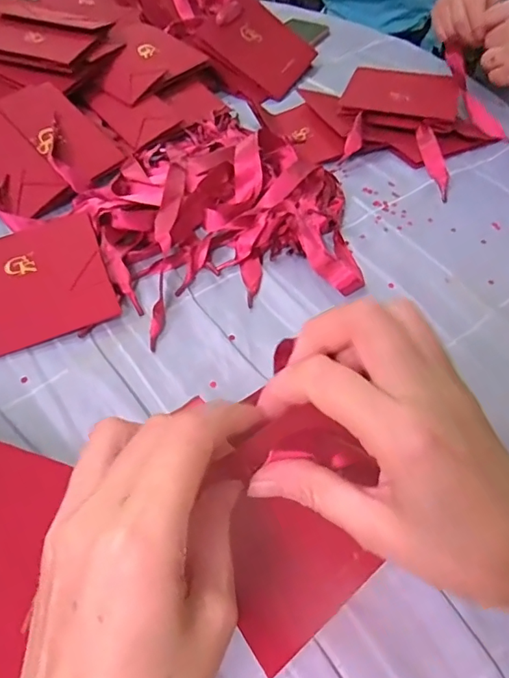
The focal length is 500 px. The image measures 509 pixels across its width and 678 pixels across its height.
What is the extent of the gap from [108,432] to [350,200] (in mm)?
428

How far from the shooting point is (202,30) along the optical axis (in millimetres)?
686

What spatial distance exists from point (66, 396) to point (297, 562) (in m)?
0.209

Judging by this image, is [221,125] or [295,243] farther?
[221,125]

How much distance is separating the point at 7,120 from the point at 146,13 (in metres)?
0.323

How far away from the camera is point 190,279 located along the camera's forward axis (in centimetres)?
45.7

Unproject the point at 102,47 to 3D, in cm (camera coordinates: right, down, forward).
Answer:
(-19.5, -37.7, 66.1)

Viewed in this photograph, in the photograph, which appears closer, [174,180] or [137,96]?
[174,180]

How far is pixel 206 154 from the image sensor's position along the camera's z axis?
540 mm

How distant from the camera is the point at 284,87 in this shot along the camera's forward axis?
70.2 centimetres

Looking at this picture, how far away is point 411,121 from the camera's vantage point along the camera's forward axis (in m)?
0.597

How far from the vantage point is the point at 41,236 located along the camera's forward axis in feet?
1.565

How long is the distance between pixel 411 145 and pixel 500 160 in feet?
0.337

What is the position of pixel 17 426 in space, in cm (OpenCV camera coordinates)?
(-17.0, 6.3, 35.8)

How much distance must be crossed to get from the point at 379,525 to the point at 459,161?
0.540 m

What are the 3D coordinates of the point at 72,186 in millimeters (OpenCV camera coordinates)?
(-190, -159, 529)

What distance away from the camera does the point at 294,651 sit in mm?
264

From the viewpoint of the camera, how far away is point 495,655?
258mm

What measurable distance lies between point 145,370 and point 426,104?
1.585 feet

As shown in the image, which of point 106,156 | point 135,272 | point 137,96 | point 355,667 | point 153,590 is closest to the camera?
point 153,590

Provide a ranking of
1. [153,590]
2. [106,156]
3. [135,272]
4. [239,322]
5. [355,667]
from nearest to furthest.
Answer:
1. [153,590]
2. [355,667]
3. [239,322]
4. [135,272]
5. [106,156]

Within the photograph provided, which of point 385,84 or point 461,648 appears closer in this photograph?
point 461,648

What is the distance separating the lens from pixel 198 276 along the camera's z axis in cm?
46.1
